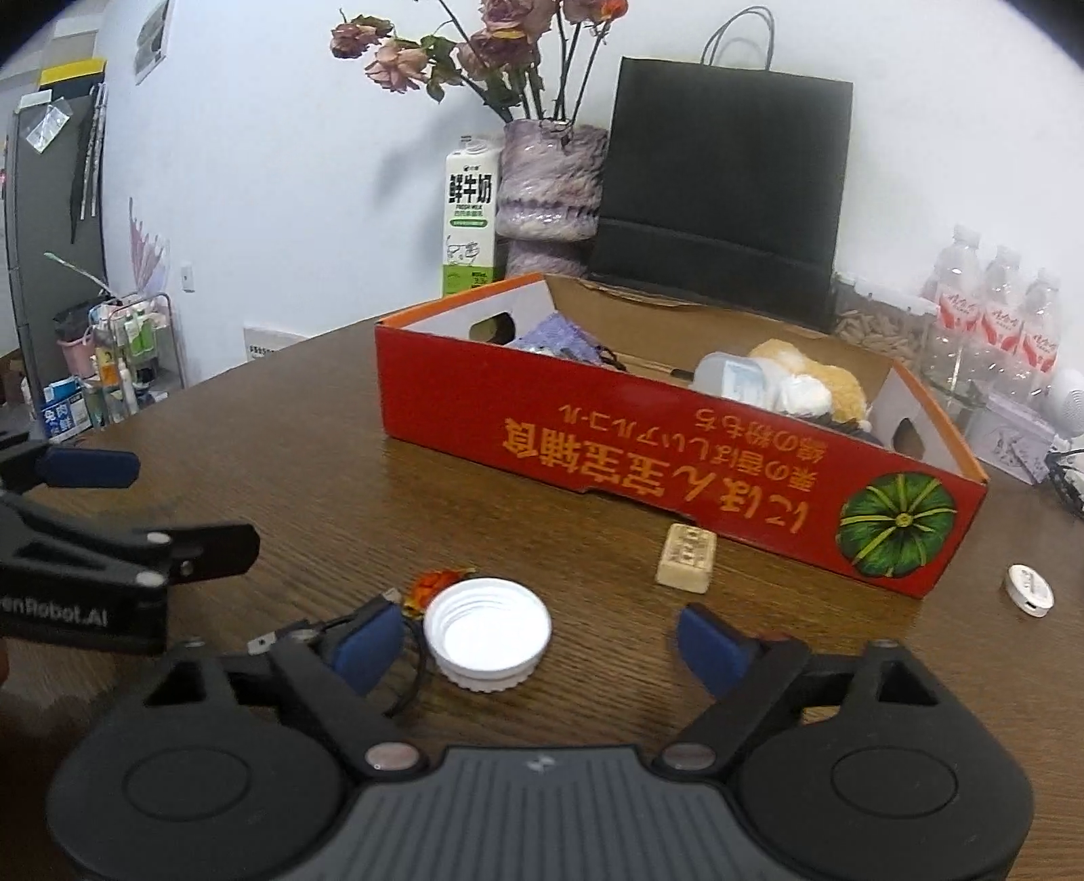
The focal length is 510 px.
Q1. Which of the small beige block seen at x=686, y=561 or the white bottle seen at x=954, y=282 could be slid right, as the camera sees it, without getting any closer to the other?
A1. the white bottle

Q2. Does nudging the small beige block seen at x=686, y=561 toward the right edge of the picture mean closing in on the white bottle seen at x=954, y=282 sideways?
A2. yes

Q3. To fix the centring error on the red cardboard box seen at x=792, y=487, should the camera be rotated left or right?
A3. right

